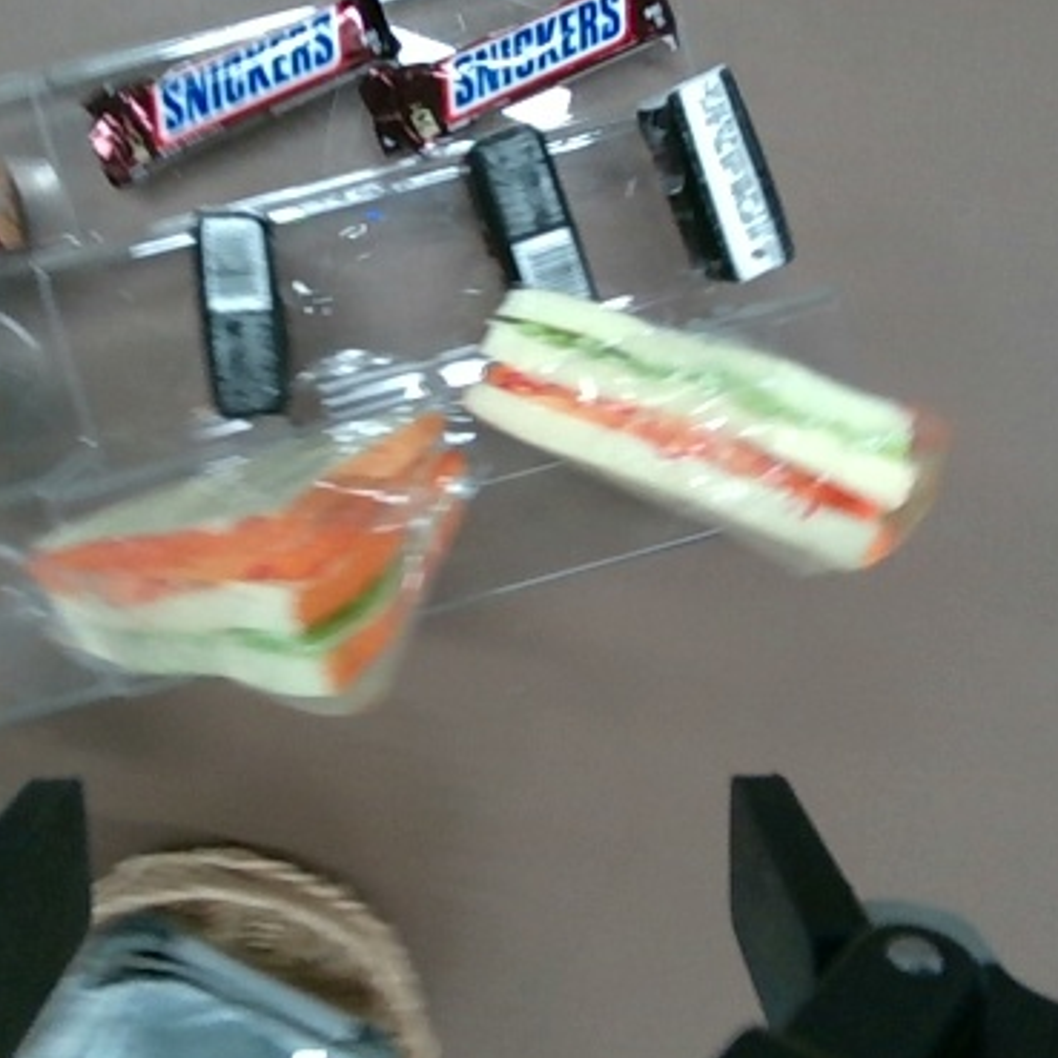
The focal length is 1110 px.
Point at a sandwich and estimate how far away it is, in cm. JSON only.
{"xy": [809, 465], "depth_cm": 30.0}
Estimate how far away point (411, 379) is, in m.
0.531
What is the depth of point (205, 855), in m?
0.542
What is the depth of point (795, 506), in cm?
30.0
